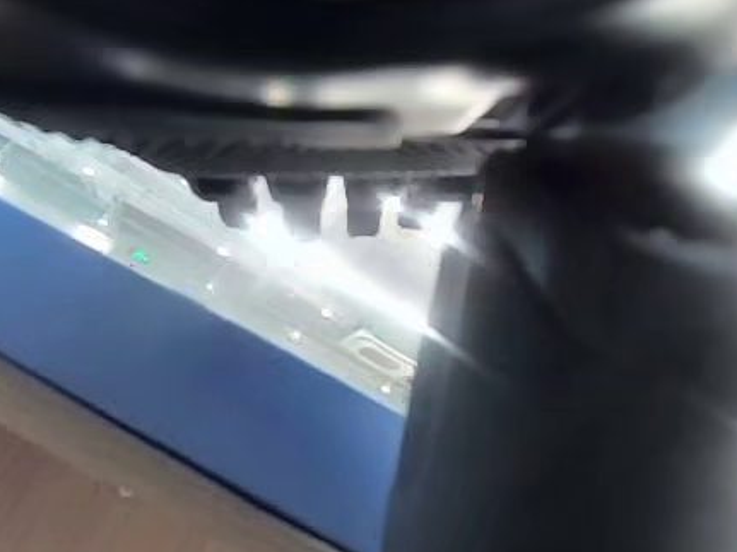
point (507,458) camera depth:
6.3 centimeters.
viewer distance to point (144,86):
5.6 centimeters.
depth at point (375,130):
6.4 centimeters.
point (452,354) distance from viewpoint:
6.8 centimeters.
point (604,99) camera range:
5.5 centimeters.
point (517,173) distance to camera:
6.7 centimeters.
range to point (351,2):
5.0 centimeters.
